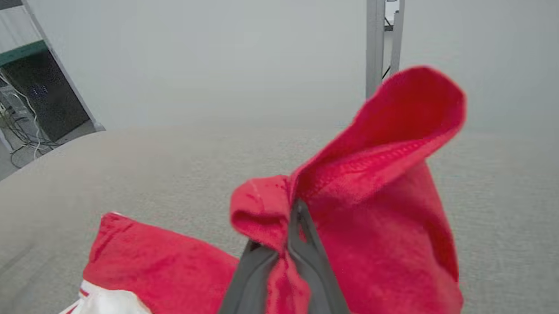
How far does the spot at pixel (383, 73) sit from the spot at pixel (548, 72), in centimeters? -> 30.6 centimeters
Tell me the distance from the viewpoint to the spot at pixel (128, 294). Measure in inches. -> 7.5 inches
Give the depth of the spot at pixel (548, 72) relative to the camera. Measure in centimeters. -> 52.3 centimeters
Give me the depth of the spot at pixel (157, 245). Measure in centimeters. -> 23.9 centimeters
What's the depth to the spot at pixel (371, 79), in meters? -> 0.652 meters
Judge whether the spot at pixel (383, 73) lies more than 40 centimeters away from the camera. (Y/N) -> Y
